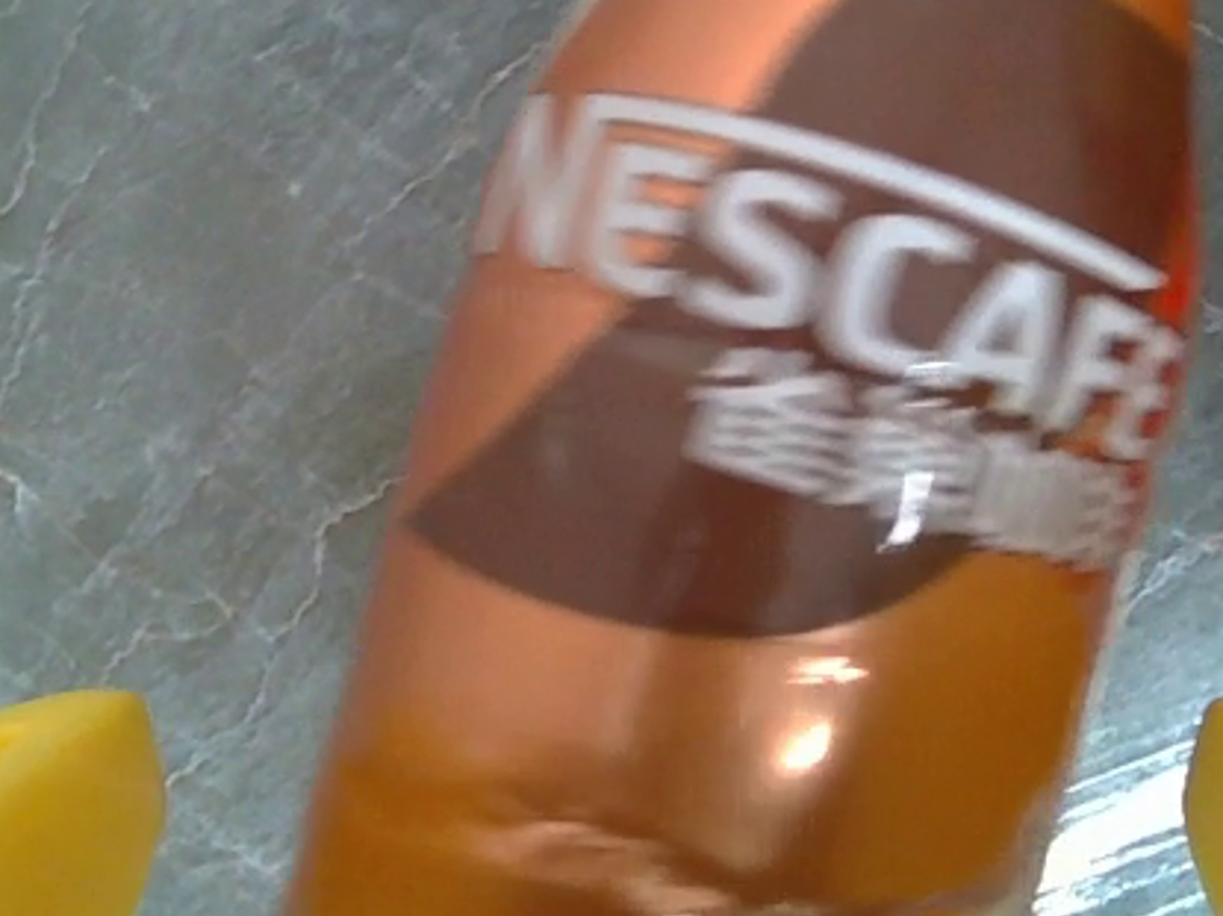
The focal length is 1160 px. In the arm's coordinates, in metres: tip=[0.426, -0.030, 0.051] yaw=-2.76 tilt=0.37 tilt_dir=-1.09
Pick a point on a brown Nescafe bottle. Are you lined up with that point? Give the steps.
Brown Nescafe bottle: at (770, 508)
Spot straight below the gripper: (669, 746)
Gap right in the picture ≈ 0.008 m
Gap up in the picture ≈ 0.025 m
Picture right, in the arm's axes = (cos(yaw), sin(yaw)) = (cos(-2.76), sin(-2.76)) = (-0.928, -0.372)
Picture up, in the arm's axes = (-sin(yaw), cos(yaw)) = (0.372, -0.928)
Move = gap right * picture right + gap up * picture up = 0.008 * (-0.928, -0.372) + 0.025 * (0.372, -0.928) = (0.002, -0.026) m
Target = tip + move = (0.426, -0.030) + (0.002, -0.026) = (0.428, -0.056) m
Length of the move = sqrt(0.002^2 + (-0.026)^2) = 0.026 m
Lined up (within 0.02 m)? 0.026 >= 0.02, so no
